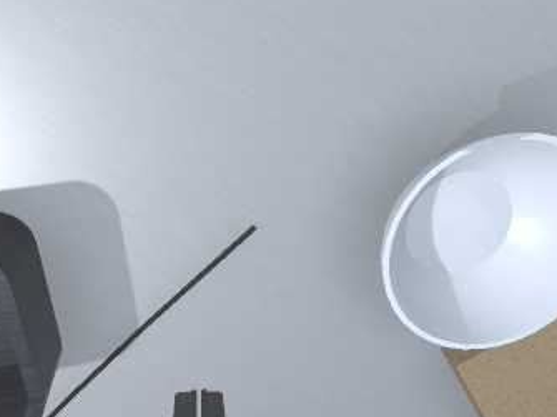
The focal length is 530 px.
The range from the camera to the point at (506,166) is 0.29 m.
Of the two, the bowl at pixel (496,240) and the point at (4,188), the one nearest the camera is the point at (4,188).
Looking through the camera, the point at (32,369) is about 0.23 m away.
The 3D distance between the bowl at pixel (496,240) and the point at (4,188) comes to 0.26 m.
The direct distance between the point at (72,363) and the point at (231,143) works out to 0.15 m.
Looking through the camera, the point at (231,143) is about 0.27 m away.
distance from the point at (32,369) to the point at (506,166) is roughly 0.25 m
